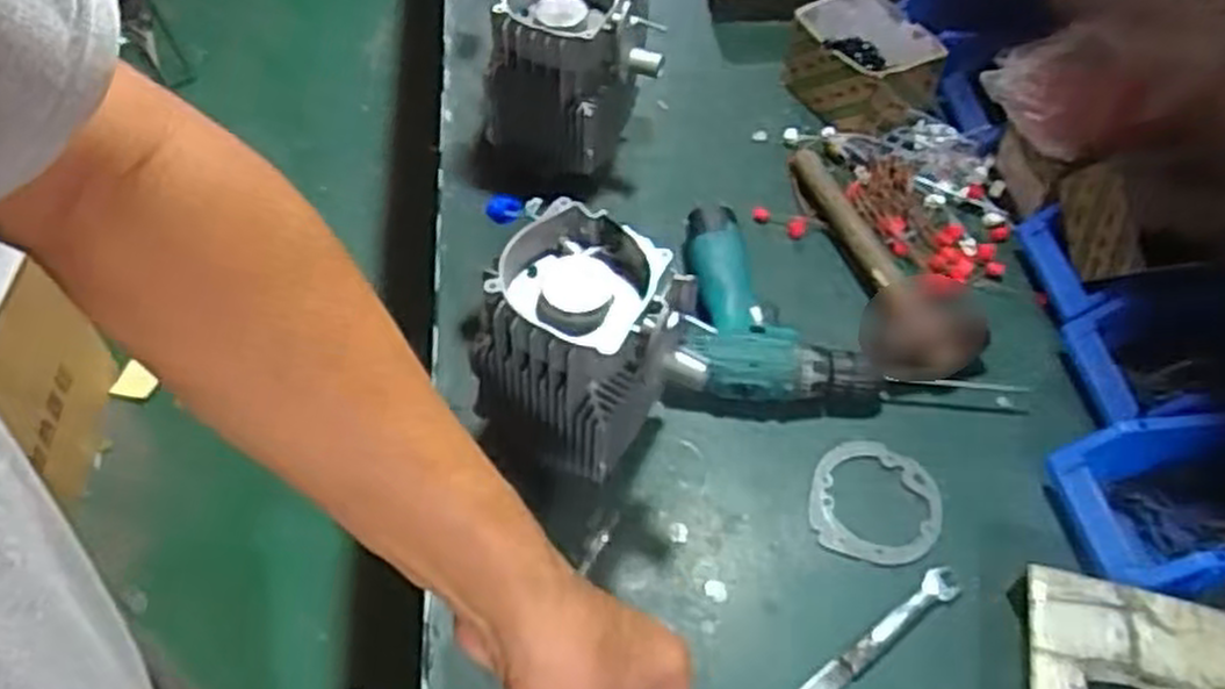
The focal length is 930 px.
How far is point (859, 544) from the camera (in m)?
0.74
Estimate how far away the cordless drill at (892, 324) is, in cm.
85.3
